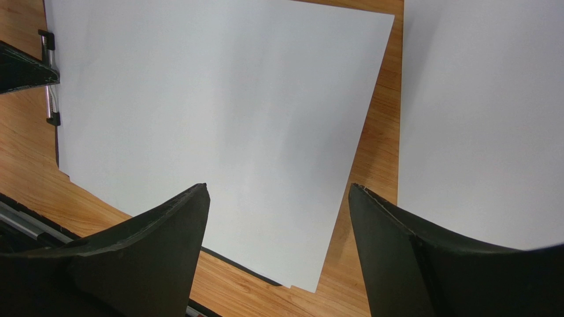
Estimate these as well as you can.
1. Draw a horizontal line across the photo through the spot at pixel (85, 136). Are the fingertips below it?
yes
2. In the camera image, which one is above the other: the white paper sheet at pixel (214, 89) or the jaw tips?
the white paper sheet at pixel (214, 89)
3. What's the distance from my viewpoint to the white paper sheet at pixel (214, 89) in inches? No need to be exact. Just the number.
10
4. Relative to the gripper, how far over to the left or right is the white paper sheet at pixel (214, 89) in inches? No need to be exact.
left by 2
